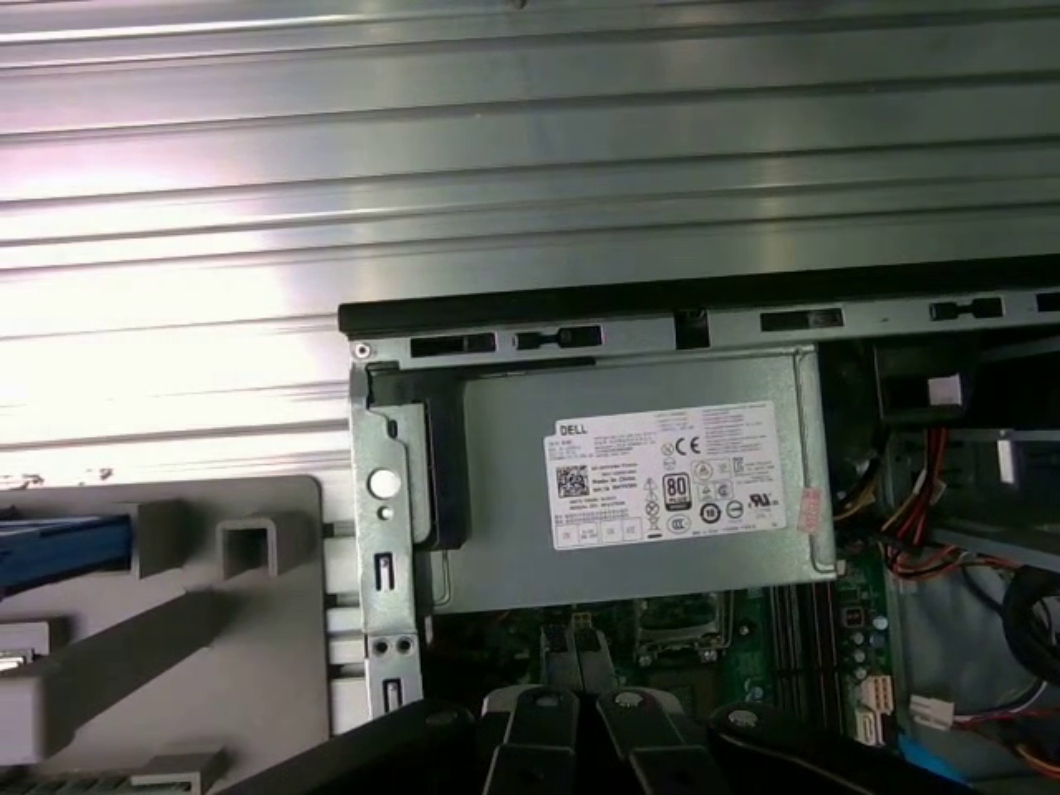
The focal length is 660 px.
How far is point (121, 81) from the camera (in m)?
0.382
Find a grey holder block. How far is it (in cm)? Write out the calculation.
Pixel: (274, 542)
Edges: (219, 551), (311, 541)
Apparent size = sqrt((311 - 219)^2 + (551 - 541)^2) = 93 px
Actual size: about 5.0 cm
Depth = focal length * actual size / apparent size = 660 * 5.0 / 93 = 35.5 cm
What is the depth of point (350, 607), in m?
0.368
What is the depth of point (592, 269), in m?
0.377
